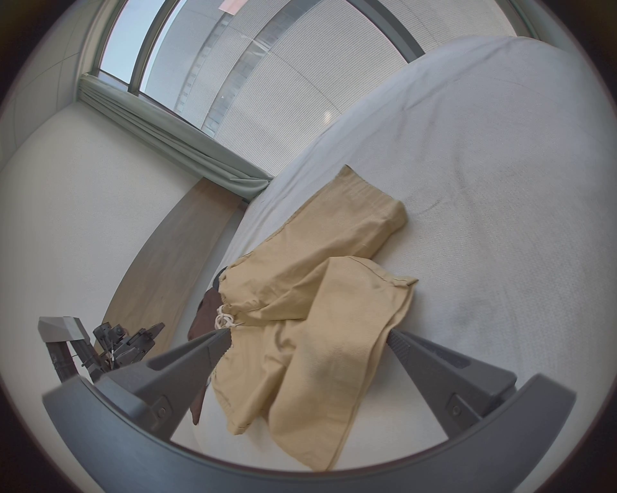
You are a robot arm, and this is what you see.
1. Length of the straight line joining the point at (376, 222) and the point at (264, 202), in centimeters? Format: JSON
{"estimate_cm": 82}
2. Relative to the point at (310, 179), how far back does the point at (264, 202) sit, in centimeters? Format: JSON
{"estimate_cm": 38}
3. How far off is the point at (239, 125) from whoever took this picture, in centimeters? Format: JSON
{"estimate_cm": 98}
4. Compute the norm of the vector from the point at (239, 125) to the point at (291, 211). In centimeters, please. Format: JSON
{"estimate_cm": 103}
